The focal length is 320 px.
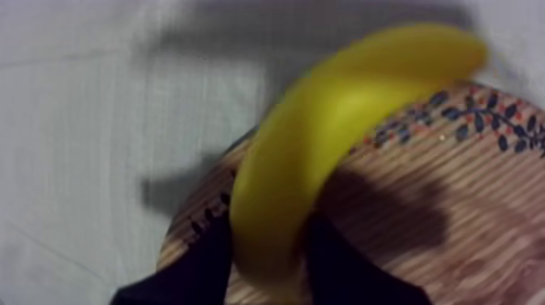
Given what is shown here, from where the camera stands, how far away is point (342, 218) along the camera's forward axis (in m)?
0.144

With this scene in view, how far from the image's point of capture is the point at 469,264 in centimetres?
13.3

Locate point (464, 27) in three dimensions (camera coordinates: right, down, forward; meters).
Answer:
(0.086, -0.059, 0.122)

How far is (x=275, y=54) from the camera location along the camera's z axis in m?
0.143

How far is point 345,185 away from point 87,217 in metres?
0.170

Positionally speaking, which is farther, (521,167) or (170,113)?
(170,113)

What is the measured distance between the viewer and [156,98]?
159 millimetres

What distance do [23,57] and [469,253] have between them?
33.2cm

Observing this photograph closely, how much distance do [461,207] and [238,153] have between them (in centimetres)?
10.8

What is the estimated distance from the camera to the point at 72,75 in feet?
0.563

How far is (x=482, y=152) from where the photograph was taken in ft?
0.396

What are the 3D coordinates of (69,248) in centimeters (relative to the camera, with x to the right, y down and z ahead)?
(-16.3, 7.4, 19.5)

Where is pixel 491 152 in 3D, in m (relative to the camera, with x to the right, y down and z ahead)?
(0.095, 0.000, 0.120)

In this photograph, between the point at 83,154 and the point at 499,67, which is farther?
the point at 83,154

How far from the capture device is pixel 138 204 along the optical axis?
172mm

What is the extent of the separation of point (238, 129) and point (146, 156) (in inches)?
2.31

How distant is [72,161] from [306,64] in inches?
6.50

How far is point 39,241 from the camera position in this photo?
0.672 ft

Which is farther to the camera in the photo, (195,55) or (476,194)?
(195,55)

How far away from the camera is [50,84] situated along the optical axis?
0.178 metres

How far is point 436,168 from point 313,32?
0.083 metres
